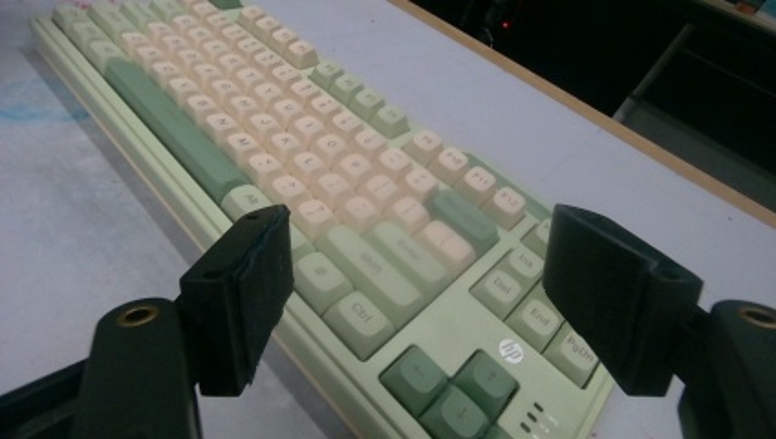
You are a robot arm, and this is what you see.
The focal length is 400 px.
teleop here, will the Ctrl key @ (x=363, y=326) fit between the pads at 1 centimeter open? Answer in JSON. -> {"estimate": false}
Would you say the long green spacebar @ (x=215, y=171) or the keyboard @ (x=427, y=335) is farther from the camera? Answer in JSON. -> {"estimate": "long green spacebar"}
